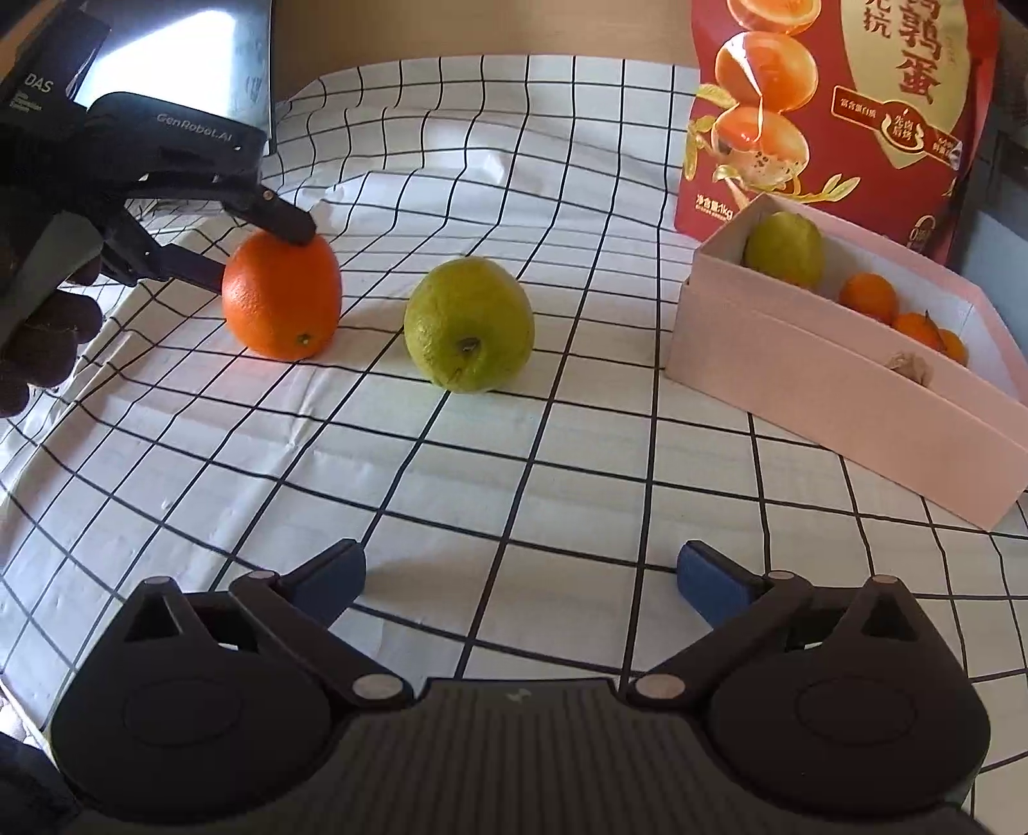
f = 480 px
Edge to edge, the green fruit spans 5.6 cm.
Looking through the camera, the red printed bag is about 23.2 cm away.
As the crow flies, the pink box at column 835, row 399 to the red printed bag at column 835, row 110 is 24.8 cm.
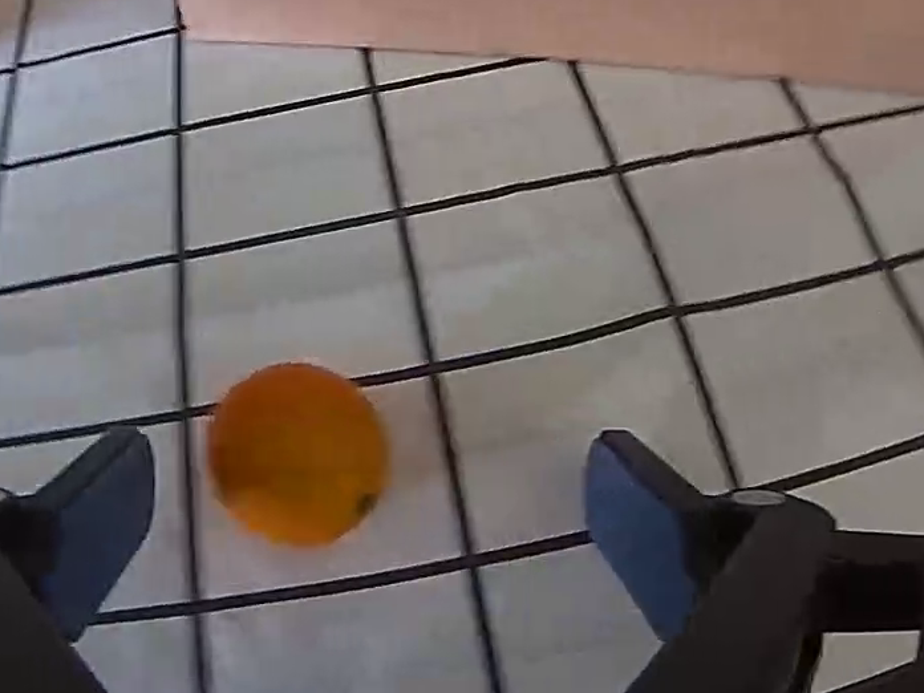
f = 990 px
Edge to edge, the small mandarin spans 2.9 cm.
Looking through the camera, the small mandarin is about 14.9 cm away.
